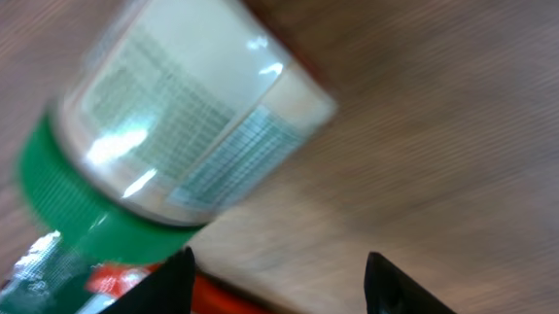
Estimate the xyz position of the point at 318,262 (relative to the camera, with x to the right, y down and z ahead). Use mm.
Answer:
(18, 50, 150)

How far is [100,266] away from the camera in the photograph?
157 mm

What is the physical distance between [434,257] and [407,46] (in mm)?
91

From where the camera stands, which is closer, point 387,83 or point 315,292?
point 387,83

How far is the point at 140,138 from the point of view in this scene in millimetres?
87

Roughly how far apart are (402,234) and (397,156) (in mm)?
36

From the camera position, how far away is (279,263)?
0.154 m

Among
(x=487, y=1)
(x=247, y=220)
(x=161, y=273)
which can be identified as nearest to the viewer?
(x=161, y=273)

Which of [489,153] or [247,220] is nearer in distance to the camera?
[489,153]

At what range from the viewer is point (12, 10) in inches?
6.04

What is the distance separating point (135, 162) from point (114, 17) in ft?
0.311

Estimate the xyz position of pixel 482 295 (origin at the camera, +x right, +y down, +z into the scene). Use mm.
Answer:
(89, 61, 139)

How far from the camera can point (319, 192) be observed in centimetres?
14.3

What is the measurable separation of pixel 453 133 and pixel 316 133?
0.056 meters

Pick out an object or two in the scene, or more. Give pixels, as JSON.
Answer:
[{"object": "green cap", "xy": [89, 202]}]

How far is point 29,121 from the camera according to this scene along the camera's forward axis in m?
0.164

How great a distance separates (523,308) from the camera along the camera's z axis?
0.448 feet

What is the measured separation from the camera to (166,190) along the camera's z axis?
0.091 meters
